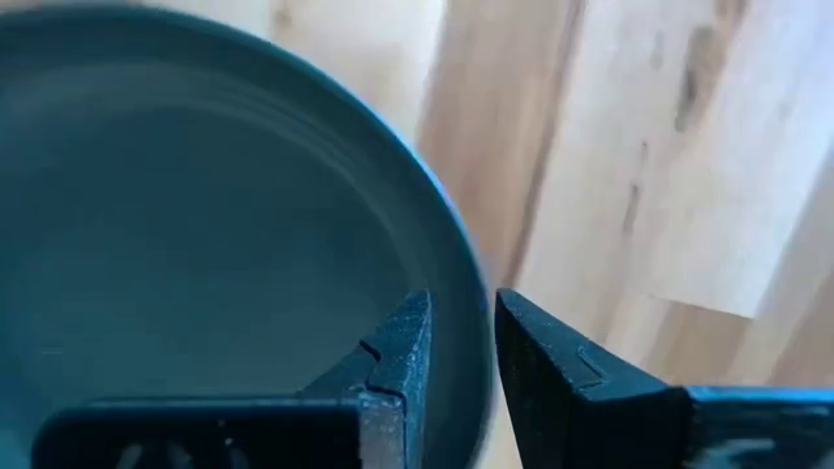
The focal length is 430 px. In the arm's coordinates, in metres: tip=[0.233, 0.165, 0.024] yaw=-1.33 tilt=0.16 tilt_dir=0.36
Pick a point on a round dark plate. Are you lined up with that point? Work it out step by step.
Round dark plate: pixel (230, 220)
Spot straight below the gripper: (461, 278)
Gap right in the picture ≈ -0.071 m
Gap up in the picture ≈ 0.018 m
Picture right, in the arm's axes = (cos(yaw), sin(yaw)) = (cos(-1.33), sin(-1.33)) = (0.238, -0.971)
Picture up, in the arm's axes = (-sin(yaw), cos(yaw)) = (0.971, 0.238)
Move = gap right × picture right + gap up × picture up = -0.071 × (0.238, -0.971) + 0.018 × (0.971, 0.238) = (0.001, 0.073) m
Goal = tip + move = (0.233, 0.165) + (0.001, 0.073) = (0.234, 0.238) m
Distance to move = √(0.001² + 0.073²) = 0.073 m
Lined up (within 0.02 m)? 0.073 ≥ 0.02, so no
